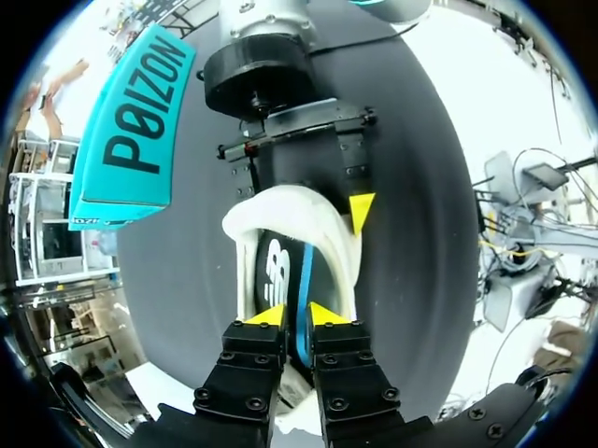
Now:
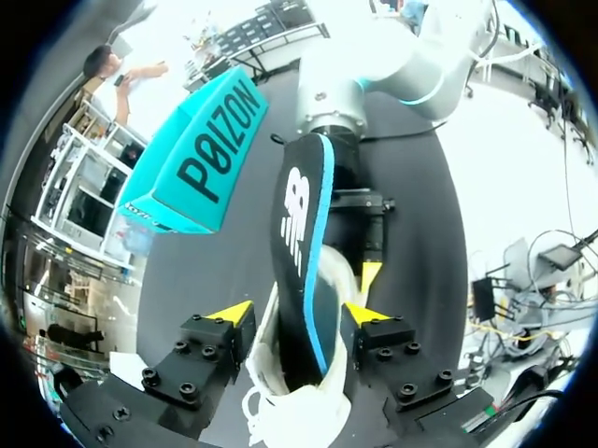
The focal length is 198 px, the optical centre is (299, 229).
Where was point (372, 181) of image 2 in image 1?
[336, 93]
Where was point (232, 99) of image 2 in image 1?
[150, 57]
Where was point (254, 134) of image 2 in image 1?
[185, 85]
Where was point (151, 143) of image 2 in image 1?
[83, 141]
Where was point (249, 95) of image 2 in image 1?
[170, 48]
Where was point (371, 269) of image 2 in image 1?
[361, 203]
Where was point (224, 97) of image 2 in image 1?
[140, 58]
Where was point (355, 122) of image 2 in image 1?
[299, 26]
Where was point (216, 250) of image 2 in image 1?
[174, 226]
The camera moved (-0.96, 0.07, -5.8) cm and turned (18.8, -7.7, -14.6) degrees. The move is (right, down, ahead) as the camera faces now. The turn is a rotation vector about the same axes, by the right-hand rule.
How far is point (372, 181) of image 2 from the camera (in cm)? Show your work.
In image 1: (336, 93)
Lens distortion: too large to triangulate
Depth by eye ≈ 27.6 cm
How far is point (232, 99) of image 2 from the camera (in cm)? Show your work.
In image 1: (150, 57)
Lens distortion: too large to triangulate
Depth by eye ≈ 35.5 cm
